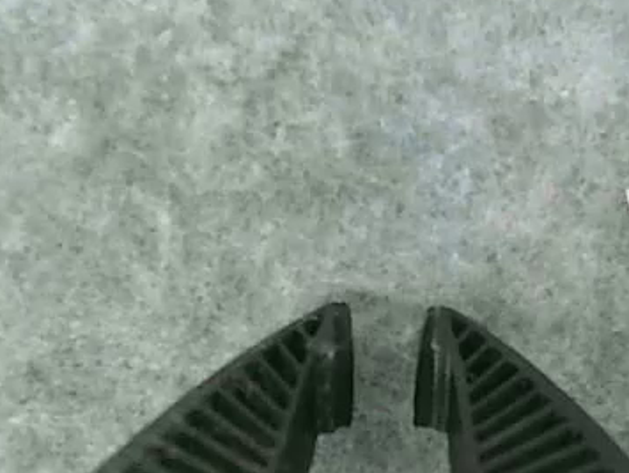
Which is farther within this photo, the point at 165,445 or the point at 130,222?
the point at 130,222

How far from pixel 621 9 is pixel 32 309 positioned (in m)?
0.101

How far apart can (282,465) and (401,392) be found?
0.036 meters

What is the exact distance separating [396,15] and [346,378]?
0.055m

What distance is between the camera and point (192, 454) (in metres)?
0.096

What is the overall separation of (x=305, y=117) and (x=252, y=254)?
2.2 centimetres

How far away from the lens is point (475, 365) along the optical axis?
108 mm

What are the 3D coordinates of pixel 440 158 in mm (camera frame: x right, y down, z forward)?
(19, -12, 122)

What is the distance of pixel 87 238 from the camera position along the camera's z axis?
0.412 feet

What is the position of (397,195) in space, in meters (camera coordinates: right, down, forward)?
(0.013, -0.006, 0.123)

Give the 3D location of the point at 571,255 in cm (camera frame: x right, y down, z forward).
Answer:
(4.1, 0.3, 12.3)

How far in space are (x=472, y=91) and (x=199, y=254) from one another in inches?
1.92

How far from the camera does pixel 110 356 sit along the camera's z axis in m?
0.127

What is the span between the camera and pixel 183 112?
4.85 inches

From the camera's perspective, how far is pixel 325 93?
0.400ft

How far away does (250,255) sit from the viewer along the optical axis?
125mm

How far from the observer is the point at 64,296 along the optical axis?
0.415 feet

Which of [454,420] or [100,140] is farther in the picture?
[100,140]

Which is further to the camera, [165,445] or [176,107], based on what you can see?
[176,107]

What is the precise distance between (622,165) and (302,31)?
5.4 cm

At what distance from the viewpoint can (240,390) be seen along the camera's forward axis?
4.16 inches
